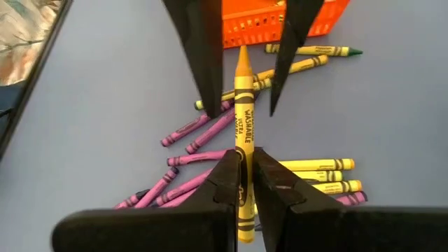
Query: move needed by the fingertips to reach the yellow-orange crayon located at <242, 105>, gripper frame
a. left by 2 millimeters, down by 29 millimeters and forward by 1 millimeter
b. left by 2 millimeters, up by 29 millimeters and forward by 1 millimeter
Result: b.
